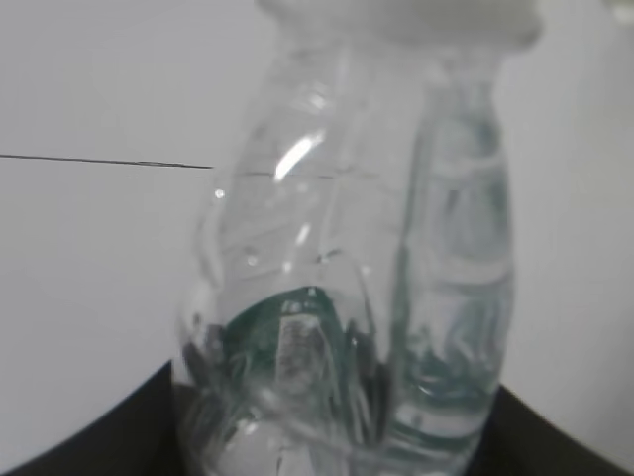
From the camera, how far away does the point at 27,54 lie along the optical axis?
0.25m

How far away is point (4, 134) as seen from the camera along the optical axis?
247 millimetres

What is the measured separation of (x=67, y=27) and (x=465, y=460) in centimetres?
27.7

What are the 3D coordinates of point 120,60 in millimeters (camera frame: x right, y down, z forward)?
(-105, -86, 258)

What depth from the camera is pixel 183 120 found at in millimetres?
259

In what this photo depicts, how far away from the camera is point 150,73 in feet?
0.85

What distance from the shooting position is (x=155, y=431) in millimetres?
74

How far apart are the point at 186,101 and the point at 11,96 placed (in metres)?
0.09

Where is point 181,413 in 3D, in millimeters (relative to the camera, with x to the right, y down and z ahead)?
(-23, 32, 83)

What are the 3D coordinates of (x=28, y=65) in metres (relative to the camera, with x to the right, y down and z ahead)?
(-0.151, -0.082, 0.253)

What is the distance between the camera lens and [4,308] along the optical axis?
9.11 inches

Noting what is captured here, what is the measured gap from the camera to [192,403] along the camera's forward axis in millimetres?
89

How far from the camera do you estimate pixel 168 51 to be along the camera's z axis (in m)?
0.26

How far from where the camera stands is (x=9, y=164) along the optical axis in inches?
9.67
